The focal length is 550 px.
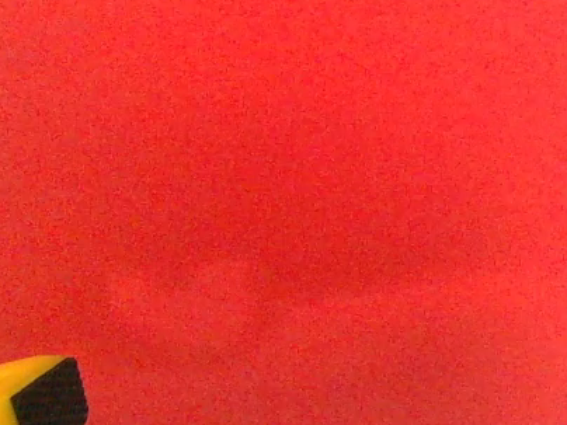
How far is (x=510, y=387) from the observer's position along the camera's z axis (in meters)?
0.128

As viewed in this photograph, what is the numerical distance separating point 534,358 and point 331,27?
0.291 ft

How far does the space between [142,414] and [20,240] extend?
4.4 cm

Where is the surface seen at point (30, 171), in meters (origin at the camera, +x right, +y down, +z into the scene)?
(-0.050, -0.008, 0.112)

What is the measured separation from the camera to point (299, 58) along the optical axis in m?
0.112

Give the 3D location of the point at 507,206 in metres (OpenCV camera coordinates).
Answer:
(0.050, -0.001, 0.121)

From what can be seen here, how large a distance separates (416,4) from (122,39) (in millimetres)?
60

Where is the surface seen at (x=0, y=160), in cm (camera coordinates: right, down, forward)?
(-5.5, -1.0, 11.1)

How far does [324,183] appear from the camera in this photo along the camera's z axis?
0.117m

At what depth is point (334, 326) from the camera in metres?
0.122

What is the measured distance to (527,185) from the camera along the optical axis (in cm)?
12.1

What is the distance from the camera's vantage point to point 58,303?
116 mm

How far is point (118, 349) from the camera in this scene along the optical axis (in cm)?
11.9

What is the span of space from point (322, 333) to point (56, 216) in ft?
0.196

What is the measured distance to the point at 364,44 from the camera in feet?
0.370

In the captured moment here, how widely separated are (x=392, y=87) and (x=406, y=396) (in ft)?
0.227

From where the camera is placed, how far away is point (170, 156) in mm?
113

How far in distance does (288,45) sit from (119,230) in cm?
5.1
